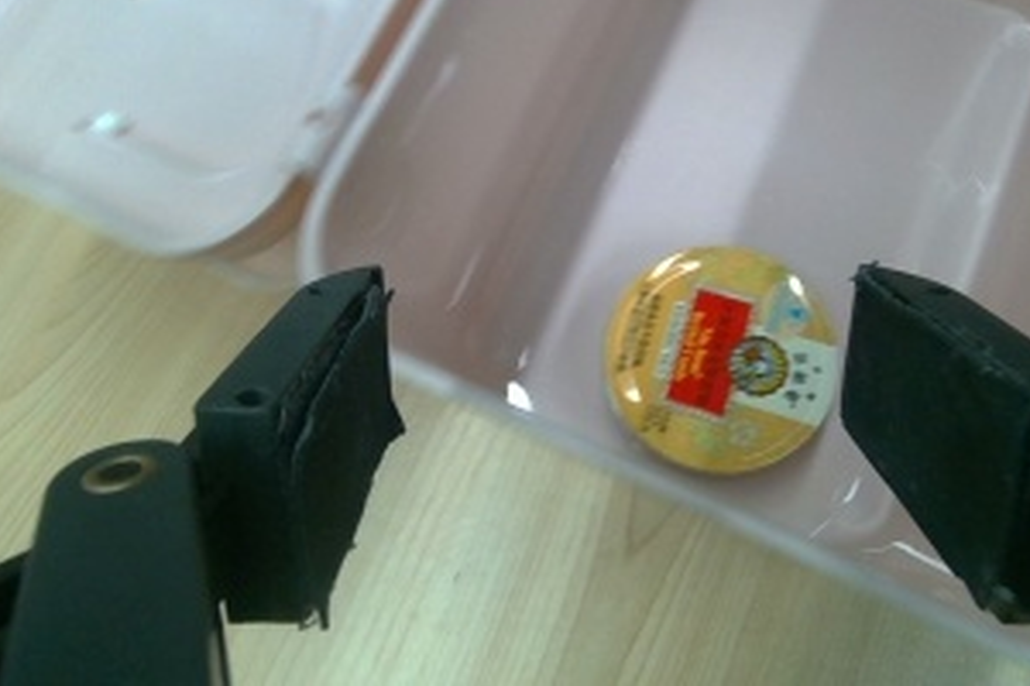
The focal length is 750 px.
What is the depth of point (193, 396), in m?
0.271
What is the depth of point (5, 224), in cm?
30.1
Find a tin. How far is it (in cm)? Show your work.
Position in the image: (726, 358)
Edges: (722, 248), (722, 471)
Span in the image = 471 - 248 = 223 px
Physical span ~ 6.6 cm
Depth = focal length * physical span / span in the image = 750 * 6.6 / 223 = 22.2 cm
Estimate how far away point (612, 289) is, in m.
0.262
